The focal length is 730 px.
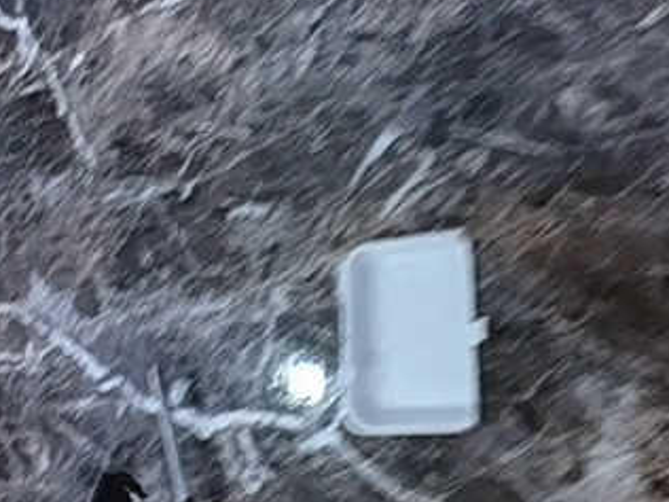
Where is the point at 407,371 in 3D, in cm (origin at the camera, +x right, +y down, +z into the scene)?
(2.0, 3.4, 20.3)

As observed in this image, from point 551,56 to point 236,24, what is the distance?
0.128m

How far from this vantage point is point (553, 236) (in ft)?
0.651

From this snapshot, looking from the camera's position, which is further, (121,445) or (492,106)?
(121,445)

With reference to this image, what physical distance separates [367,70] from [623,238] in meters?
0.104

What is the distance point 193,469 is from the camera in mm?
236

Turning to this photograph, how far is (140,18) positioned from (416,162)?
0.158 m

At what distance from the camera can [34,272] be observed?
0.296m

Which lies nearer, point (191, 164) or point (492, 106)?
point (492, 106)

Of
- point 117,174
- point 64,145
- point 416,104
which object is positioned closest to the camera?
point 416,104

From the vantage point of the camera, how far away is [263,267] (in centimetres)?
24.1

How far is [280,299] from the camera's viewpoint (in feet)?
0.772

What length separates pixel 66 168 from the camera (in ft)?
0.993

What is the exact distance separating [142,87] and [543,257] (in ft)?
0.596

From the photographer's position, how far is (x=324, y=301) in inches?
8.98

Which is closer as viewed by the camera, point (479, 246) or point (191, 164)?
point (479, 246)

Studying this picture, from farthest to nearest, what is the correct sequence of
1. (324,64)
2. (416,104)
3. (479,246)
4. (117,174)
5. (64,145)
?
(64,145) > (117,174) > (324,64) > (416,104) > (479,246)

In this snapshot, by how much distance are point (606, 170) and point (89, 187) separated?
0.204 metres

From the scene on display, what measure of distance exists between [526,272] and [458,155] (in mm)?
43

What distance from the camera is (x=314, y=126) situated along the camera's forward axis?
0.246 meters

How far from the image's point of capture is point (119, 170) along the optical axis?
0.937ft

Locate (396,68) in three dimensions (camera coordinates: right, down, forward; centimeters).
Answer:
(2.0, -6.1, 23.6)

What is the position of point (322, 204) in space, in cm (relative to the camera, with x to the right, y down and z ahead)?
(-0.4, -1.5, 23.7)
